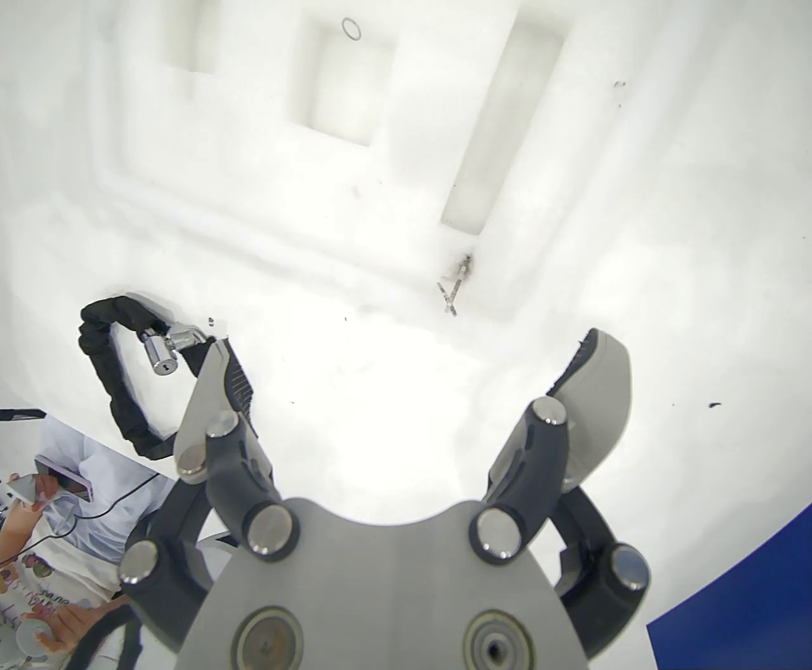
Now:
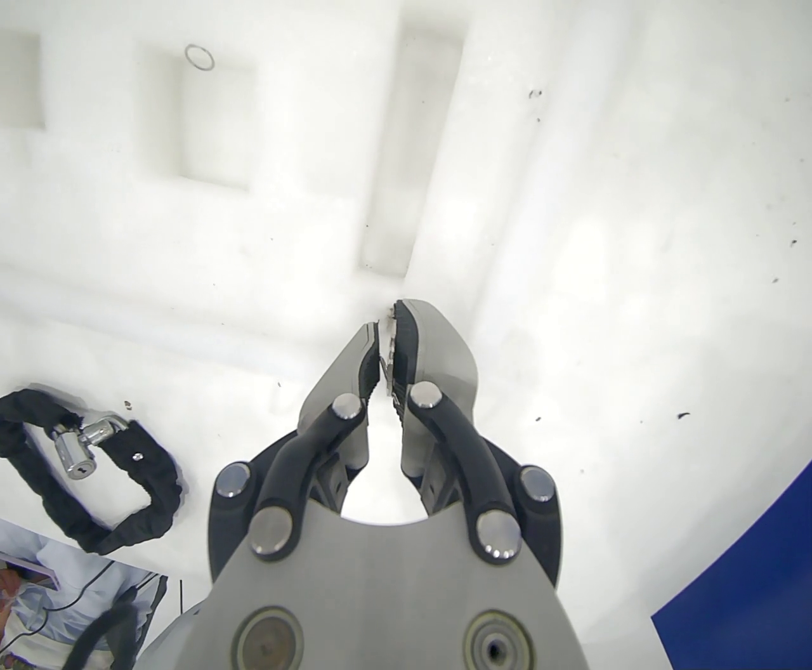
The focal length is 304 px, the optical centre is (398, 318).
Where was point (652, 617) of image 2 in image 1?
[647, 625]
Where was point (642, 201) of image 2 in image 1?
[701, 189]
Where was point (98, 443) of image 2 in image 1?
[180, 349]
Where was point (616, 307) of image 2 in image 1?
[666, 285]
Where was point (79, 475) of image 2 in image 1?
[163, 371]
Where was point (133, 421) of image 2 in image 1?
[211, 337]
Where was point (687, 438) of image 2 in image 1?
[716, 428]
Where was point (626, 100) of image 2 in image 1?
[697, 98]
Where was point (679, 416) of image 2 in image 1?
[710, 405]
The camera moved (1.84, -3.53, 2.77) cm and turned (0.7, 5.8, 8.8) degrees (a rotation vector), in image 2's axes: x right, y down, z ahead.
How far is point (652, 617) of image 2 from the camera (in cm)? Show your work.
In image 1: (647, 625)
Lens distortion: too large to triangulate
Depth ≈ 30.3 cm
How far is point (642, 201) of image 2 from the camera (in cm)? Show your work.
In image 1: (701, 189)
Lens distortion: too large to triangulate
Depth ≈ 14.2 cm
